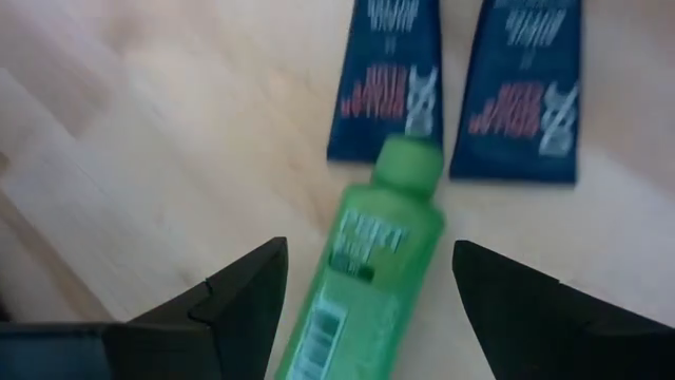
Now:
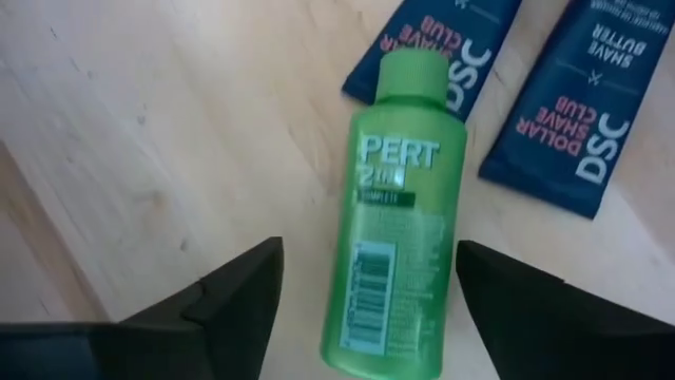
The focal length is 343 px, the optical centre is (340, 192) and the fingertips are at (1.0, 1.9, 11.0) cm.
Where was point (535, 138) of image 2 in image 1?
[489, 133]
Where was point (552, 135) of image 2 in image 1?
[506, 123]
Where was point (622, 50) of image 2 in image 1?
[542, 26]
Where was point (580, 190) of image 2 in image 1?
[550, 165]
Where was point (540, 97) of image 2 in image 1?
[482, 93]
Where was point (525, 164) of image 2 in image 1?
[489, 155]
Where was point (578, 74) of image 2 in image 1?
[508, 66]
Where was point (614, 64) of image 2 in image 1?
[539, 44]
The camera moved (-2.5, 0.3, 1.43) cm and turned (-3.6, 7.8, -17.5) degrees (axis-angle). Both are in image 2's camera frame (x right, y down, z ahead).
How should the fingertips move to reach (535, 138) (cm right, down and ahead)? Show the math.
In image 1: (489, 133)
Lens distortion: small
Without the rotation = (489, 133) rotated by (3.6, -7.8, 17.5) degrees = (451, 153)
Disparity in x = 451 - 535 = -84 px
Pixels from centre = 451 - 340 = 111 px
Depth = (focal length * move right - pixels from centre * move ahead) / disparity = (343 * (-2.5) - 111 * 1.43) / (-84) = (-857.5 - 158.73) / (-84) = -1016.23 / (-84) = 12.1 cm
Right of the camera = (x - centre x) * depth / focal length = (535 - 340) * 12.1 / 343 = 6.9 cm
Down from the camera = (y - centre y) * depth / focal length = (138 - 192) * 12.1 / 343 = -1.9 cm
Offset = (right, down, depth) - fingertips = (6.9, -1.9, 12.1) - (1.0, 1.9, 11.0) = (5.9, -3.8, 1.1) cm
Would the fingertips close on that exact spot? no
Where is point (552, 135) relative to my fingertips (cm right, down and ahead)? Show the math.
In image 1: (506, 123)
Lens distortion: small
Without the rotation = (506, 123) rotated by (3.6, -7.8, 17.5) degrees = (469, 149)
Disparity in x = 469 - 552 = -83 px
Pixels from centre = 469 - 340 = 129 px
Depth = (focal length * move right - pixels from centre * move ahead) / disparity = (343 * (-2.5) - 129 * 1.43) / (-83) = (-857.5 - 184.47) / (-83) = -1041.97 / (-83) = 12.6 cm
Right of the camera = (x - centre x) * depth / focal length = (552 - 340) * 12.6 / 343 = 7.8 cm
Down from the camera = (y - centre y) * depth / focal length = (135 - 192) * 12.6 / 343 = -2.1 cm
Offset = (right, down, depth) - fingertips = (7.8, -2.1, 12.6) - (1.0, 1.9, 11.0) = (6.8, -4.0, 1.6) cm
Would the fingertips close on that exact spot? no
